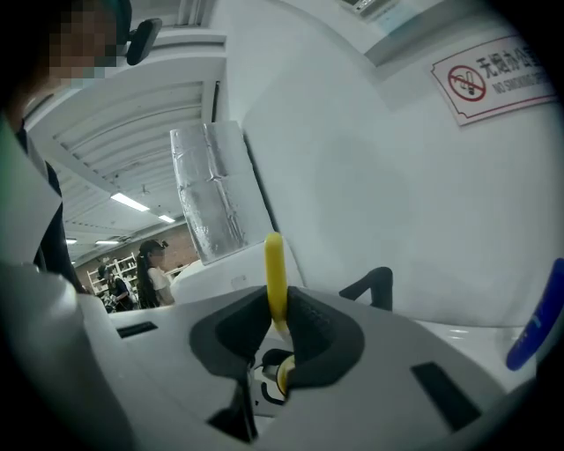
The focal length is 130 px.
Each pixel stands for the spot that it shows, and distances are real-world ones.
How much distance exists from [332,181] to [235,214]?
42.5cm

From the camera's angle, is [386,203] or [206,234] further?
[206,234]

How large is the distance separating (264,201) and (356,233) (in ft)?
1.624

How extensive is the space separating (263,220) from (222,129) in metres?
0.540

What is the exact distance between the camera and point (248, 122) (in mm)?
590

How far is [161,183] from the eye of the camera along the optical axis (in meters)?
2.602

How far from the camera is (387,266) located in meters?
0.256

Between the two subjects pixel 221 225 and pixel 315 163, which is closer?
pixel 315 163

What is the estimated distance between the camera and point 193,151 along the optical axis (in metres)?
0.517

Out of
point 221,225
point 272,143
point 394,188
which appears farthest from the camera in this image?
point 221,225

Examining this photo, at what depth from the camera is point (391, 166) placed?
0.201 metres

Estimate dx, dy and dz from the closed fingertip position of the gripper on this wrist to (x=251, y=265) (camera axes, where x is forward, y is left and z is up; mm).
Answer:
(396, 115, -110)

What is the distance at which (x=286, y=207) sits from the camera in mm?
538

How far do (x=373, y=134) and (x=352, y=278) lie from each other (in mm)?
373

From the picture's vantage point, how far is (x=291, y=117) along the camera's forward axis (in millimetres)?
363

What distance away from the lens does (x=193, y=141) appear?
0.519 m

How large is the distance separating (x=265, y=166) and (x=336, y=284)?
1.849ft

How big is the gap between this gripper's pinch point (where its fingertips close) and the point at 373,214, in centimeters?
26.9

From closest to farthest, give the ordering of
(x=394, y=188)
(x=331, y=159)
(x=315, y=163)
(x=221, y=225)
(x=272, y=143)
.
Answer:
(x=394, y=188), (x=331, y=159), (x=315, y=163), (x=272, y=143), (x=221, y=225)

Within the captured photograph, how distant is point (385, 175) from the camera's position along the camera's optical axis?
216 mm

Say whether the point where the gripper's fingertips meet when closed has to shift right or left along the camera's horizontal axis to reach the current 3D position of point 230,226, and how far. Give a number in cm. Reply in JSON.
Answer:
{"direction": "left", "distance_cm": 22.0}

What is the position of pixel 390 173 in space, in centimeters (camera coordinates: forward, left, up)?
(20.5, -20.7, 9.8)

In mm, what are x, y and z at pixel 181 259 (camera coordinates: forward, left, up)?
(4535, 4103, -1426)

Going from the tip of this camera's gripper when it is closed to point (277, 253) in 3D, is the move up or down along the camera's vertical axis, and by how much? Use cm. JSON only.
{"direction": "up", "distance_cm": 3.3}

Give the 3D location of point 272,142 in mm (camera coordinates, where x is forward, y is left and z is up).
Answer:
(483, 40, 327)

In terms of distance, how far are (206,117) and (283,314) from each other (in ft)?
6.655
